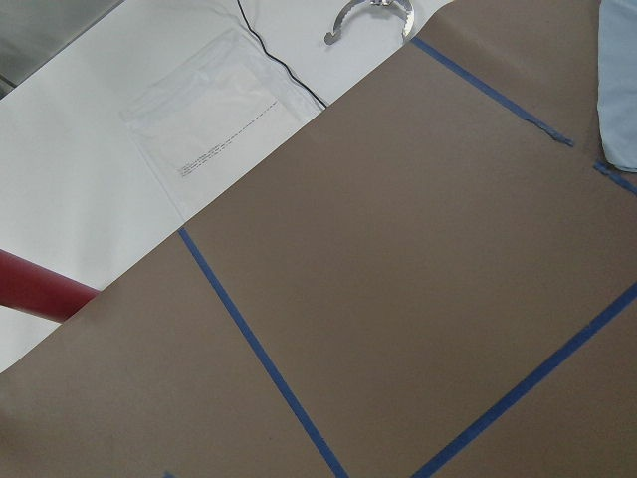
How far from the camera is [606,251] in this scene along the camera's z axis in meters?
0.452

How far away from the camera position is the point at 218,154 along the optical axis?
2.555ft

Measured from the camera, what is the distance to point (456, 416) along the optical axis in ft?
1.421

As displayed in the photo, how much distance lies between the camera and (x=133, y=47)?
95.1cm

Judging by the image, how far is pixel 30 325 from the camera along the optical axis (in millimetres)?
759

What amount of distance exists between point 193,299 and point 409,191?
11.34 inches

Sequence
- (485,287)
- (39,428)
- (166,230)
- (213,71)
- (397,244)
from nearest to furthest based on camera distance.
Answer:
(485,287) → (397,244) → (39,428) → (166,230) → (213,71)

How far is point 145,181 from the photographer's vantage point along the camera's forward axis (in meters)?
0.802

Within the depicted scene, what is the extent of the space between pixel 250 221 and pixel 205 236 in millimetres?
62

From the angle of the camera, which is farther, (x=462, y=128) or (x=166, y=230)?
(x=166, y=230)

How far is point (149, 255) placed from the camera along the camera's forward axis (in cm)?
60.5

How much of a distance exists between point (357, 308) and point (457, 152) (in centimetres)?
21.5

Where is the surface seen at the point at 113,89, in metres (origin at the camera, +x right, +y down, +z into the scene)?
(-0.407, -0.303, 0.918)

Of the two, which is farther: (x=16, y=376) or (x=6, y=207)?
(x=6, y=207)

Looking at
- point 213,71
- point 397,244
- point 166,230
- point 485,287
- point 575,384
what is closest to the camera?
point 575,384

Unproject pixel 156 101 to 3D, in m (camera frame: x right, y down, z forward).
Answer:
(-0.305, -0.265, 0.871)

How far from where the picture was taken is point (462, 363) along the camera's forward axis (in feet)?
1.474

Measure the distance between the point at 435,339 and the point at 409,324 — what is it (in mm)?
30

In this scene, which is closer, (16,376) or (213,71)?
(16,376)

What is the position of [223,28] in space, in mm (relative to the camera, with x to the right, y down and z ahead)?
(-185, -413, 897)

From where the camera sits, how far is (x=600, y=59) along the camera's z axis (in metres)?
0.532

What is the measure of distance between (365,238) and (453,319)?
0.131m

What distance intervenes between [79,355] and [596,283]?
23.23 inches
